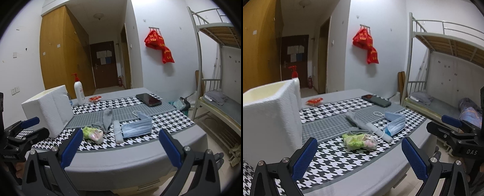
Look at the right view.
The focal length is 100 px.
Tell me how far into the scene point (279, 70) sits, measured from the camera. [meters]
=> 2.575 m
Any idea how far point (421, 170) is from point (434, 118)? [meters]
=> 1.399 m
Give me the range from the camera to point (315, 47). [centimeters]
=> 273.4 cm
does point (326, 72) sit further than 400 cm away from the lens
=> no
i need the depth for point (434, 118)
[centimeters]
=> 111.4 cm
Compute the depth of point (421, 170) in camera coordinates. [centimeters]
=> 5.7 cm
